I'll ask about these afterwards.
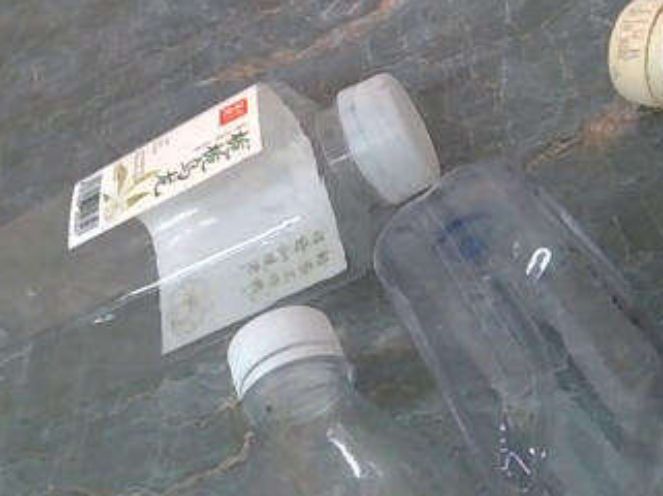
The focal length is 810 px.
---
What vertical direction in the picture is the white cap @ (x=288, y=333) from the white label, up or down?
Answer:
down
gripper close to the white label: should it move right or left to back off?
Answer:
right
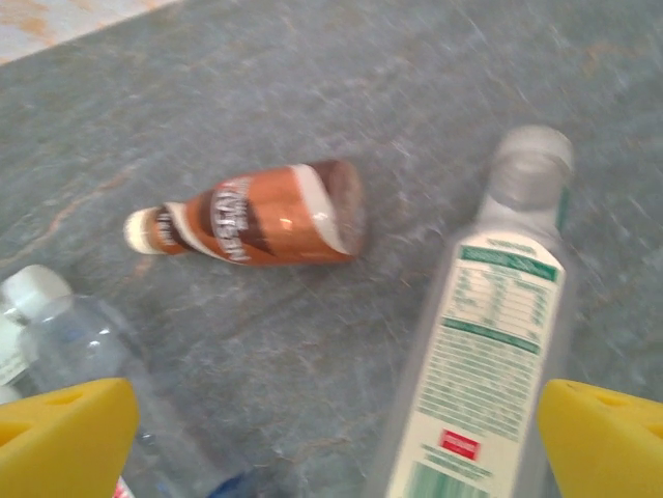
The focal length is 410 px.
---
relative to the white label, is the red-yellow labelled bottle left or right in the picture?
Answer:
left
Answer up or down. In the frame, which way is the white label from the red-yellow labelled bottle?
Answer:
down
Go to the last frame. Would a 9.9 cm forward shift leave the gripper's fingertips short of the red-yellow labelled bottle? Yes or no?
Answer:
yes
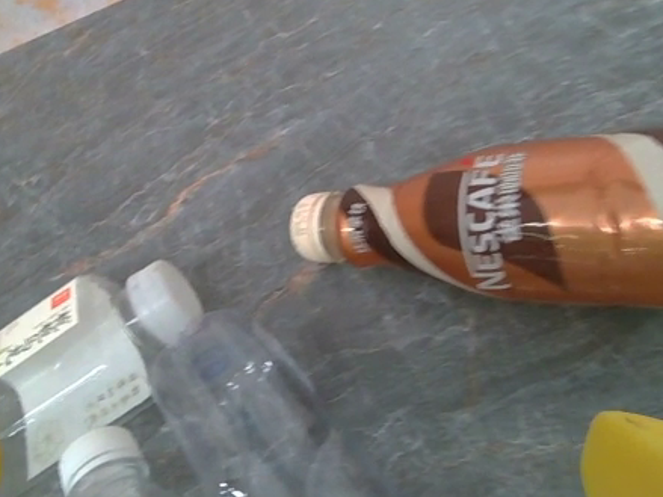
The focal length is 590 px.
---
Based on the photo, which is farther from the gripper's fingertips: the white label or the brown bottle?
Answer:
the white label
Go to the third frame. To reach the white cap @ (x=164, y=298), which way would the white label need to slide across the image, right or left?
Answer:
right
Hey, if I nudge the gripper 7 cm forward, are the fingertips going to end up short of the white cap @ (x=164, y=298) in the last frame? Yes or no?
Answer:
yes
